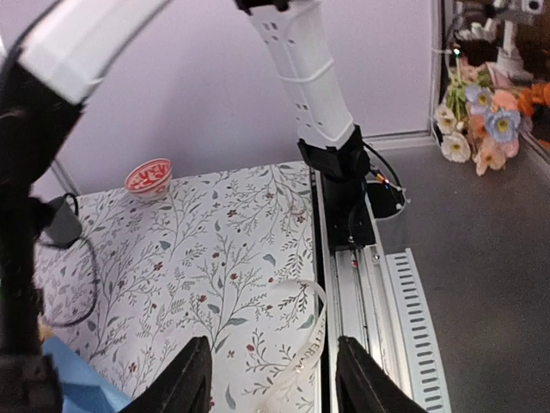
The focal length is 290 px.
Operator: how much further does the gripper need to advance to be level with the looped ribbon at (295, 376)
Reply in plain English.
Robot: In the gripper's forward direction, the gap from the tips to the looped ribbon at (295, 376) measures 11.5 cm.
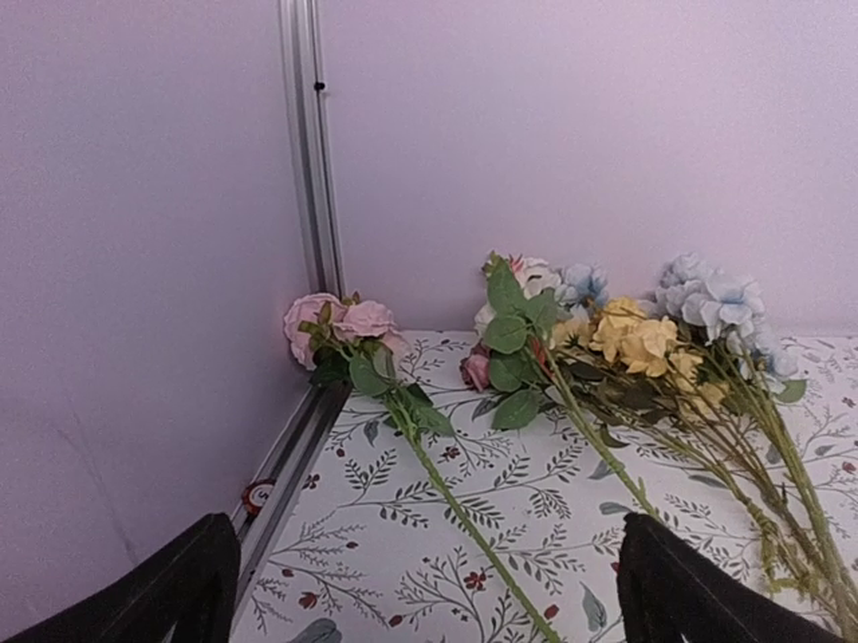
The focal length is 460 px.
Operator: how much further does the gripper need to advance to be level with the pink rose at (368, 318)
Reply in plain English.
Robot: In the gripper's forward direction, the gap from the tips to the pink rose at (368, 318) measures 32.4 cm.
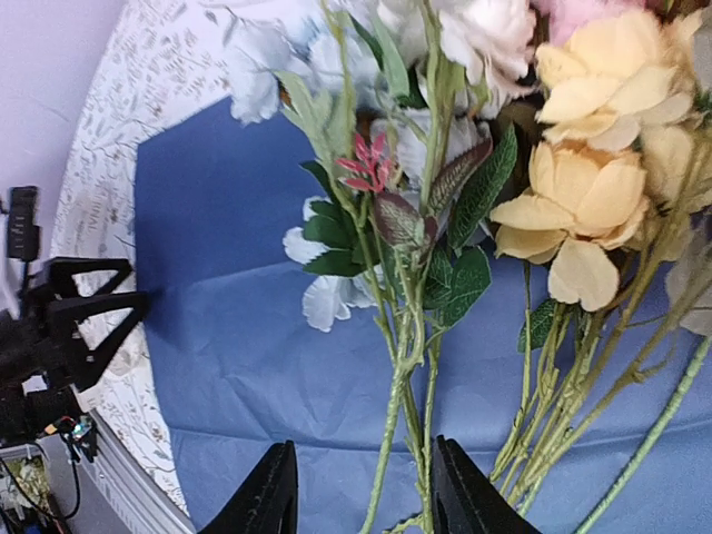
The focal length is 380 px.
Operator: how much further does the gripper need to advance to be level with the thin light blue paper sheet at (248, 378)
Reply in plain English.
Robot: In the gripper's forward direction, the gap from the tips to the thin light blue paper sheet at (248, 378) measures 12.7 cm.
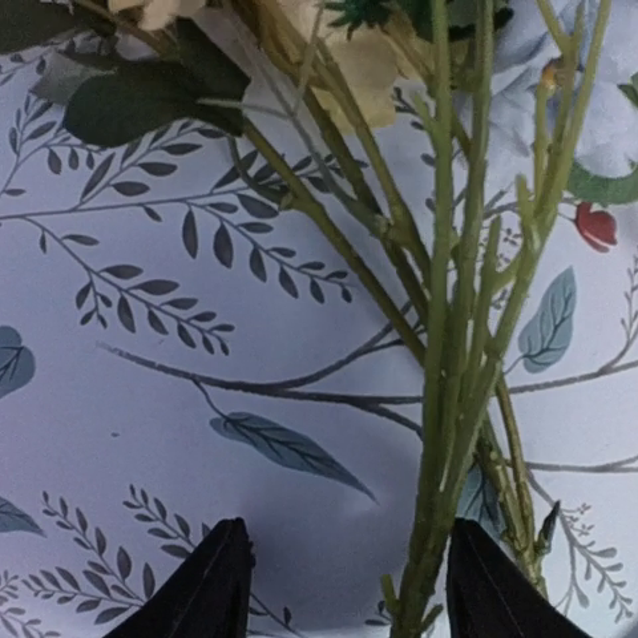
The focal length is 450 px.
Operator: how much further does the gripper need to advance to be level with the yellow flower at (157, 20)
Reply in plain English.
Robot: In the gripper's forward direction, the gap from the tips to the yellow flower at (157, 20) measures 7.6 cm.
